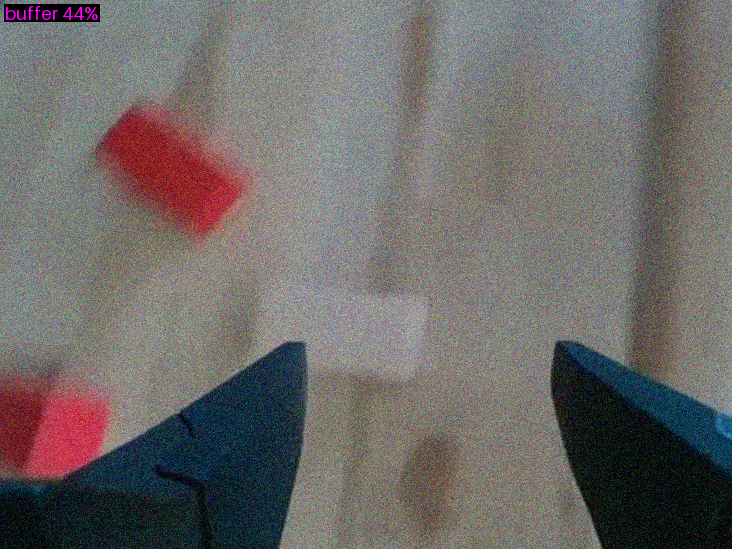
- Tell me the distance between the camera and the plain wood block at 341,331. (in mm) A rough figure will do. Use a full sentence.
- The estimated depth of the plain wood block at 341,331 from the camera is 210 mm.
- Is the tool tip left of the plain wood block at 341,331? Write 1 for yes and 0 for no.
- 0
